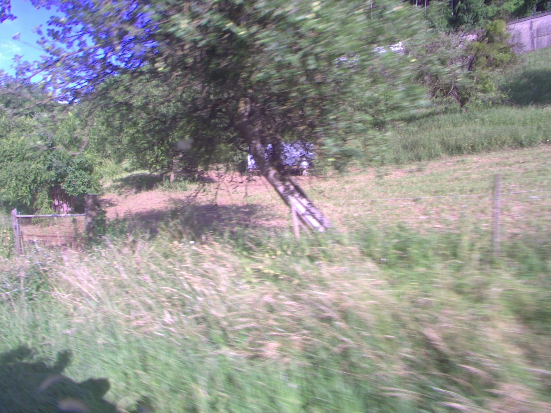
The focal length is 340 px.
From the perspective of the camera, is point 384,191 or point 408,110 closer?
point 408,110

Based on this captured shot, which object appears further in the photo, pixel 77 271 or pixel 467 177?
pixel 467 177

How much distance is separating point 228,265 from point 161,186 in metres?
18.5

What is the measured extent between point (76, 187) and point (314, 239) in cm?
1523

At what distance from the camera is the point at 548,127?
20648mm

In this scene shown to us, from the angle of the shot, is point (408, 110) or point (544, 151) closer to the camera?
point (408, 110)

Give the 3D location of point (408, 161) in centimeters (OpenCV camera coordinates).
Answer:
(900, -292, 2317)

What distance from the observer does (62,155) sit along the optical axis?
15585mm

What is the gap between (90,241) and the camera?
767cm

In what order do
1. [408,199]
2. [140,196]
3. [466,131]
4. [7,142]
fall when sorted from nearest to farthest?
1. [408,199]
2. [7,142]
3. [140,196]
4. [466,131]

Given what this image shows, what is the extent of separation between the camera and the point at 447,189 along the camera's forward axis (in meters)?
13.1

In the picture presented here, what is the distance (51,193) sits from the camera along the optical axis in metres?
16.8

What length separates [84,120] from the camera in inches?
156

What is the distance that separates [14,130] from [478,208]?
19.8 m

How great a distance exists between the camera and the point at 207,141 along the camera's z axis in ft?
20.7

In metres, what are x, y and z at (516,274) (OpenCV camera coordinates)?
(2.80, 0.76, 3.99)

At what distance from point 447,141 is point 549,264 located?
69.0 feet

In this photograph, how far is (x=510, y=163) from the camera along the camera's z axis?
16.0m

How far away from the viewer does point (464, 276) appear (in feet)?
14.4

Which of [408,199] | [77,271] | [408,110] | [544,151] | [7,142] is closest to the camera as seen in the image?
[408,110]

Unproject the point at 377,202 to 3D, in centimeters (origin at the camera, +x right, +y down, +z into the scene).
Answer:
(389, -12, 1304)

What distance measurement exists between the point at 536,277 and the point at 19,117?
20.0 feet

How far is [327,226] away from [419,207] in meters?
5.91
